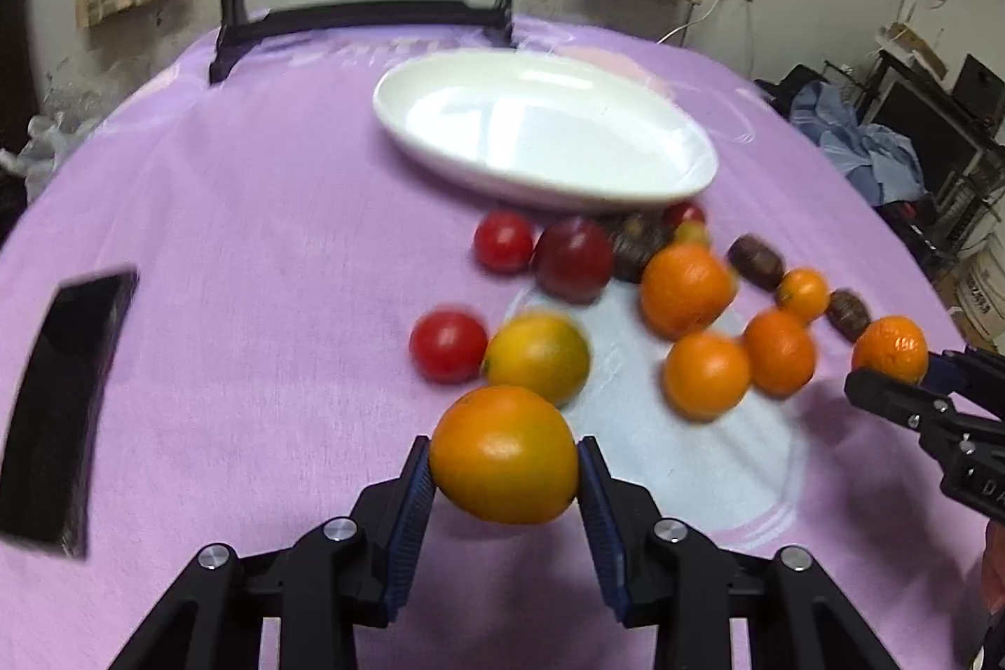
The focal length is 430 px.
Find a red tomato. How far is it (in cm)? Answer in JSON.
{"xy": [449, 338], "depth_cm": 15.6}
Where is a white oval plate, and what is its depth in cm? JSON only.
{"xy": [539, 130], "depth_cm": 30.2}
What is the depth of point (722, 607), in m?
0.053
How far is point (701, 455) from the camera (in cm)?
16.7
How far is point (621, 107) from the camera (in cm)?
34.6
